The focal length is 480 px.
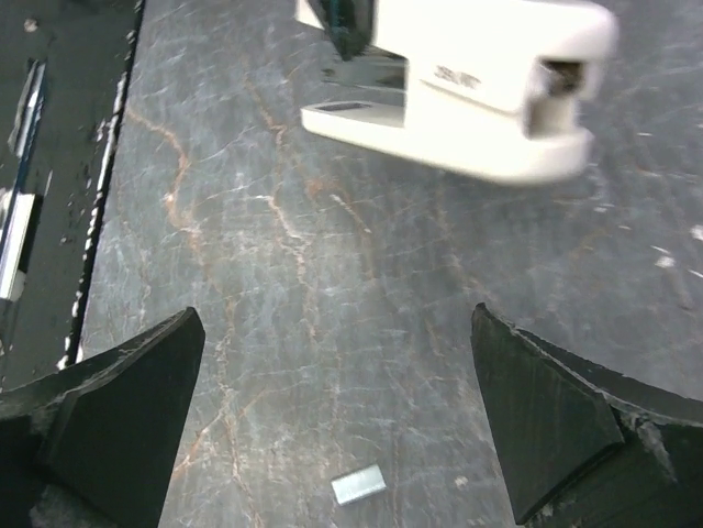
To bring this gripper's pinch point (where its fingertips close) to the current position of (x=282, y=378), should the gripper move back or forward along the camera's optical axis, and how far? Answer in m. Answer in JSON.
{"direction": "forward", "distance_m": 0.112}

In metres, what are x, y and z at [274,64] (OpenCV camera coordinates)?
(-0.051, -0.132, 0.312)

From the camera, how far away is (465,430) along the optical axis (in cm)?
24.6

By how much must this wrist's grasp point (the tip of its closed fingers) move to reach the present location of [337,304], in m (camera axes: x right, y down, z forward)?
(-0.003, 0.005, 0.120)

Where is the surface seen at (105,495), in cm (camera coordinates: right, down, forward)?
(-4.6, 4.3, 8.7)

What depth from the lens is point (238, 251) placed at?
283mm

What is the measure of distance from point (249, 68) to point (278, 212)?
105mm

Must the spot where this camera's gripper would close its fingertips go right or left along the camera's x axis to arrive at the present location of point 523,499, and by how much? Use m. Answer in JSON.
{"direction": "right", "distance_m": 0.044}

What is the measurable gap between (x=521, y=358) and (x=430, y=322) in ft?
0.500

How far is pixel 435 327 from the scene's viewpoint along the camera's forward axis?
0.260 metres

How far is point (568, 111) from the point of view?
0.104m

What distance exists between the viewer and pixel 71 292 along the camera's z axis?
287 millimetres

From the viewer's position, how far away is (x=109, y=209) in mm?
299

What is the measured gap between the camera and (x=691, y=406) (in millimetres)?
76

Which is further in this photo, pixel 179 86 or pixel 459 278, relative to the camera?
pixel 179 86

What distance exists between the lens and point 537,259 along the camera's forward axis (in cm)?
26.3

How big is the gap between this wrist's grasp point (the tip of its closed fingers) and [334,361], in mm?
118

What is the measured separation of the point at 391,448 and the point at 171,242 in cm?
17.6

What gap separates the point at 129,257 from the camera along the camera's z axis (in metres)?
0.289

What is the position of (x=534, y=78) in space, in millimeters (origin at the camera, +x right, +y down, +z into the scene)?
(37, -37, 97)

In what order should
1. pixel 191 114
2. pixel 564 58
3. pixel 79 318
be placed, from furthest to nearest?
pixel 191 114 → pixel 79 318 → pixel 564 58

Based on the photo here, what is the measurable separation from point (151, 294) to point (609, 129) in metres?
0.286

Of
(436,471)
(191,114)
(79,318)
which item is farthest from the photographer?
(191,114)

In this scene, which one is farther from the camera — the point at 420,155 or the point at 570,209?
the point at 570,209

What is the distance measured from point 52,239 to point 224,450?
17.4 cm

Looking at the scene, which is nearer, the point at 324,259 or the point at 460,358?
the point at 460,358

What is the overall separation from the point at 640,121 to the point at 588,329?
4.98 inches
